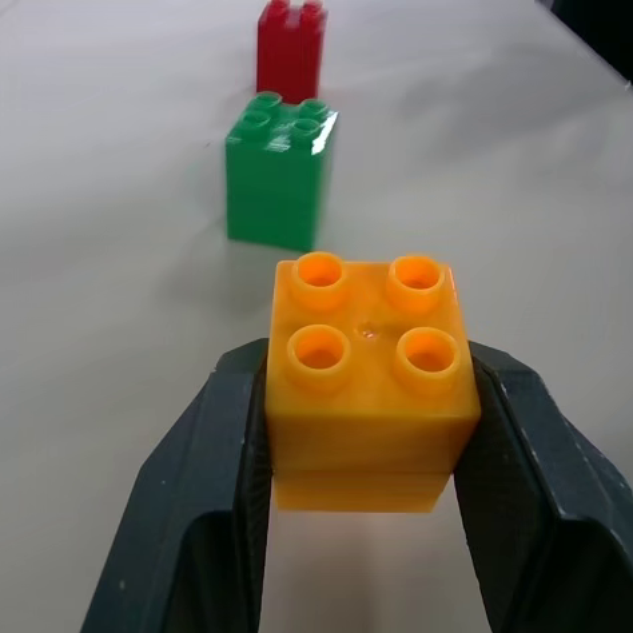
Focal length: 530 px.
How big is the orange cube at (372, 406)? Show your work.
Real span ≈ 4.6 cm
Edges: (369, 511), (377, 264)
Span in pixels = √((377 - 369)² + (511 - 264)²) = 247 px
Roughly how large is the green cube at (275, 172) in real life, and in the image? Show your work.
Real span ≈ 5.0 cm
Edges: (264, 243), (286, 105)
Span in pixels = √((286 - 264)² + (243 - 105)²) = 140 px
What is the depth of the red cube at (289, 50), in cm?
25.2
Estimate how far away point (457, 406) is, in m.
0.077
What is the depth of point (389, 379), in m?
0.080
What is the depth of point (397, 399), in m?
0.078
